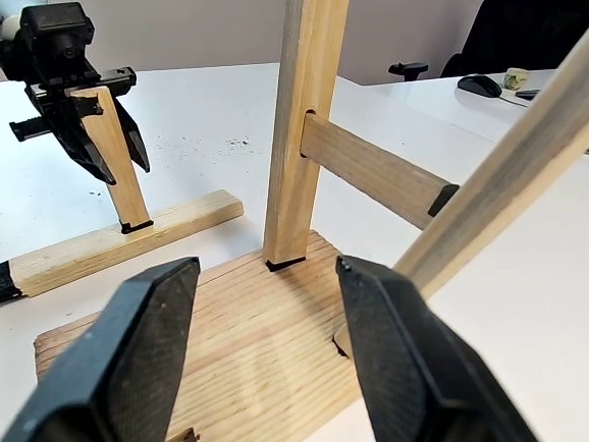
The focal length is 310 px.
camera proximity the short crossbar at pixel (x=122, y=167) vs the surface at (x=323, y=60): The surface at (x=323, y=60)
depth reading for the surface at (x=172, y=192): 358 mm
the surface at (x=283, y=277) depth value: 243 mm
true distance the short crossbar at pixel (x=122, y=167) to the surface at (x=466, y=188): 255 mm
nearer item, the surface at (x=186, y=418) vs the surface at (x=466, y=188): The surface at (x=466, y=188)
